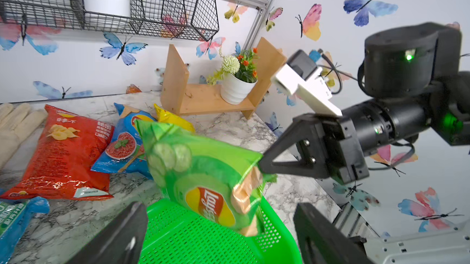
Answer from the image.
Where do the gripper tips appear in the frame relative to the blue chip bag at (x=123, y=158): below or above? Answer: below
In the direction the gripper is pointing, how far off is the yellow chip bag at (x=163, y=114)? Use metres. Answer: 0.388
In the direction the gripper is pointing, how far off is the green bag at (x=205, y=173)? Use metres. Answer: 0.099
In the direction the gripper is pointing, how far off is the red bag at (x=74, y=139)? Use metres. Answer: 0.262
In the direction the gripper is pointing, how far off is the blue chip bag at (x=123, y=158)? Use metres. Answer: 0.257
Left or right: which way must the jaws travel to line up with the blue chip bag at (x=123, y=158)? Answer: left
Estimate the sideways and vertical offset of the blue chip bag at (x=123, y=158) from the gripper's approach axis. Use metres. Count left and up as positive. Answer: 0.216, -0.196
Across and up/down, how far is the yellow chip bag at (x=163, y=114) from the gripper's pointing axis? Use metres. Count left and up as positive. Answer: 0.157, -0.162
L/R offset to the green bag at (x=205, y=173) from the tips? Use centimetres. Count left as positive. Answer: 1.7
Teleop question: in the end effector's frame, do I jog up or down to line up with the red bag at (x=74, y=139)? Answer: down
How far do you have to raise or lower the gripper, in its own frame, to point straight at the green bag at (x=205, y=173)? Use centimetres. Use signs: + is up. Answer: -7.7
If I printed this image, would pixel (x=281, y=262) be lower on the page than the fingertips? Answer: yes
